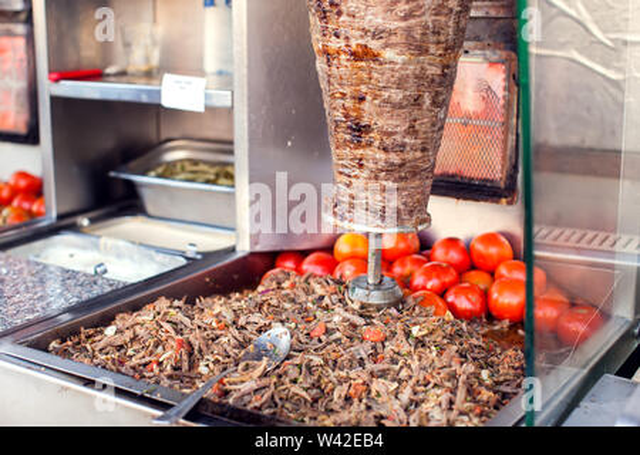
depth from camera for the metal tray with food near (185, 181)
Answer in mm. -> 2028
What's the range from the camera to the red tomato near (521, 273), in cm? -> 173.8
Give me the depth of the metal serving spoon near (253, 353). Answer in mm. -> 1465
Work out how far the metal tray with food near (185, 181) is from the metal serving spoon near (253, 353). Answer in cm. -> 63.1
